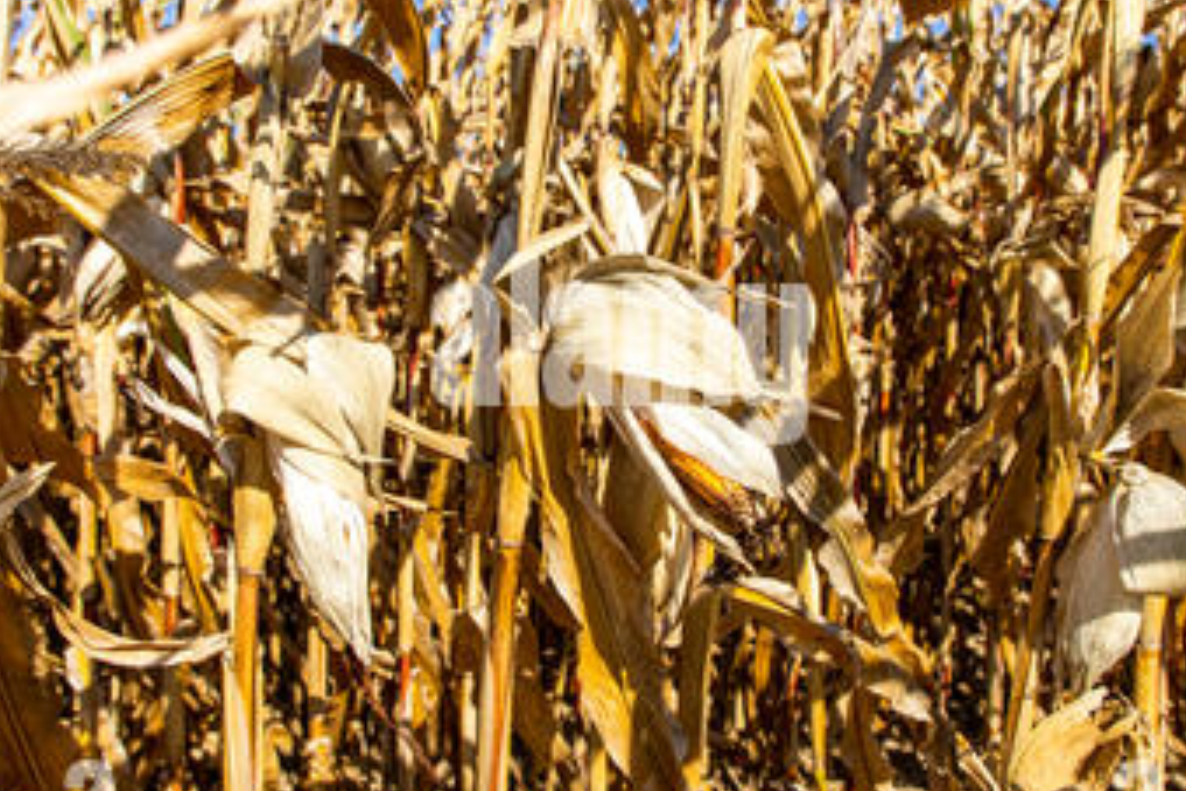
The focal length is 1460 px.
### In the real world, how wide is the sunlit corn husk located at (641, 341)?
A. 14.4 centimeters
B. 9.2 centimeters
B.

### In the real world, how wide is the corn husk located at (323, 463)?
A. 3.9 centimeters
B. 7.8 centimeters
B.

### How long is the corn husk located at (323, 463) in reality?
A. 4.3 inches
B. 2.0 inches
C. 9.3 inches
C.

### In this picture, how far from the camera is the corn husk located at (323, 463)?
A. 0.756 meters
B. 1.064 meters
B.

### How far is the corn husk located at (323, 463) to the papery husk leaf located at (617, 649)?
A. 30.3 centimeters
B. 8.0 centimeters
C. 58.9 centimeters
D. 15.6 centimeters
A.

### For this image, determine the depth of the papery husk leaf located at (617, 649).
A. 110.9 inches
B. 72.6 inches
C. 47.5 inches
C.

